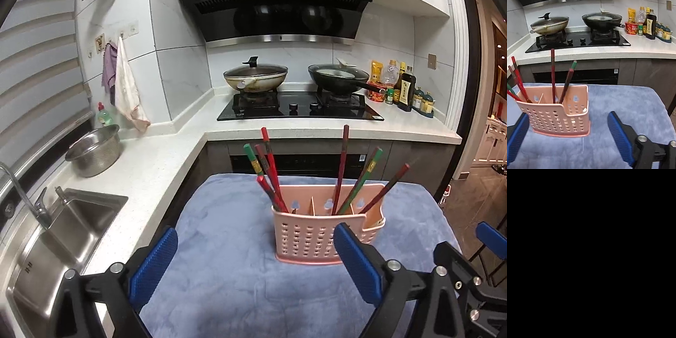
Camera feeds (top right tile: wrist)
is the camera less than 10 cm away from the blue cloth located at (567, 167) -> No.
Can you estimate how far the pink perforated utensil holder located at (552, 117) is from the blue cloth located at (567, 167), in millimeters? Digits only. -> 139
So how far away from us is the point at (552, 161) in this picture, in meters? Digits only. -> 0.271
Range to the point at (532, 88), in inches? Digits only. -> 12.2
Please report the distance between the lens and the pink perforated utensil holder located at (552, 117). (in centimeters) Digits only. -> 28.4
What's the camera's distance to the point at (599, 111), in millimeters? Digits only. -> 413
